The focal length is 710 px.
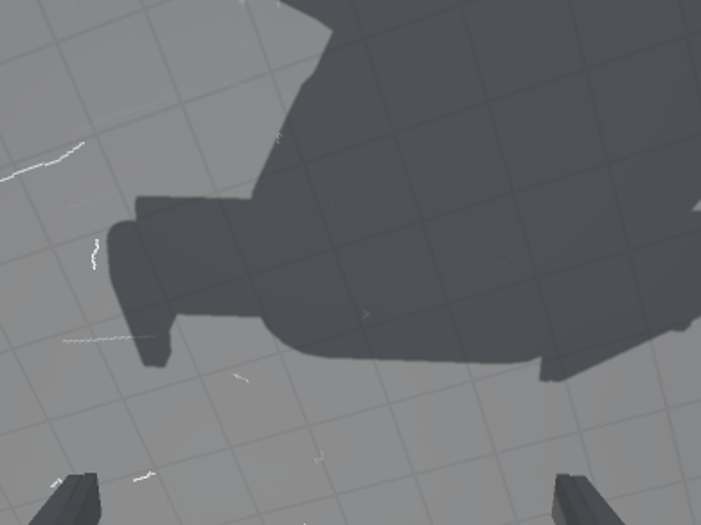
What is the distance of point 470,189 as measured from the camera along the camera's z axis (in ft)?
0.486

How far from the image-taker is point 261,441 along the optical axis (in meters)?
0.168

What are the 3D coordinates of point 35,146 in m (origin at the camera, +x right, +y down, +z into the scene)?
(-0.066, -0.024, 0.146)

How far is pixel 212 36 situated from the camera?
0.139 meters

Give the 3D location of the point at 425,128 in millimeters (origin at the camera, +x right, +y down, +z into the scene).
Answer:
(15, -27, 144)

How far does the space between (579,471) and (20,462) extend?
0.436ft

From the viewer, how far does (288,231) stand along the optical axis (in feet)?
0.497

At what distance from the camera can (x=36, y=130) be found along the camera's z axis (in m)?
0.145

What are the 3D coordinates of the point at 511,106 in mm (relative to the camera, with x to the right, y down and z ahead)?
(32, -31, 143)

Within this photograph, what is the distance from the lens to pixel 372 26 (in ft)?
0.452

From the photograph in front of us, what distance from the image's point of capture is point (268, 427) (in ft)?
0.548

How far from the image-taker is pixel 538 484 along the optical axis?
171 millimetres

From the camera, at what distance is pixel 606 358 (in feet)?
0.525
